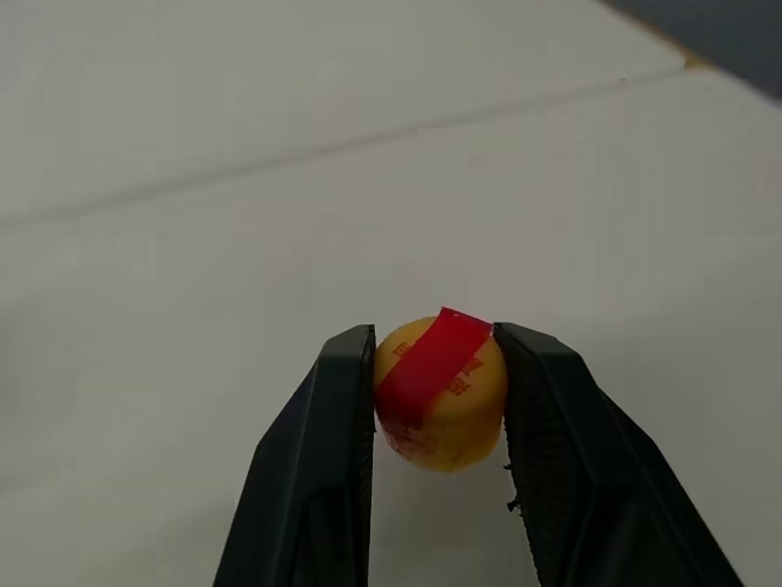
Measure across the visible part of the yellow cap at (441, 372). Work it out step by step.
Physical span ≈ 2.9 cm
Endpoints: (441, 313), (441, 470)
Apparent span = 470 - 313 = 157 px
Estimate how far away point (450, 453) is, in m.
0.086
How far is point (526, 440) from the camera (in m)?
0.079
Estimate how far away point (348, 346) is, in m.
0.081
